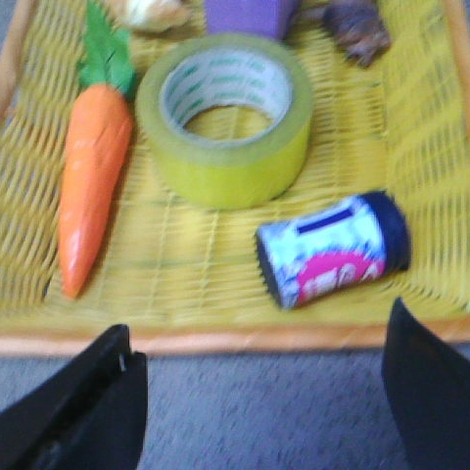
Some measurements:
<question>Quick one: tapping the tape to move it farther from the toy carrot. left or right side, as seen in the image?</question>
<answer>left</answer>
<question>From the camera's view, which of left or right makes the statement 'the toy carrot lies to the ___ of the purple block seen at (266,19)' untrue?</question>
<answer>right</answer>
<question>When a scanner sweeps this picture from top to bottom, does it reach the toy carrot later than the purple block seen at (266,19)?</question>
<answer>yes</answer>
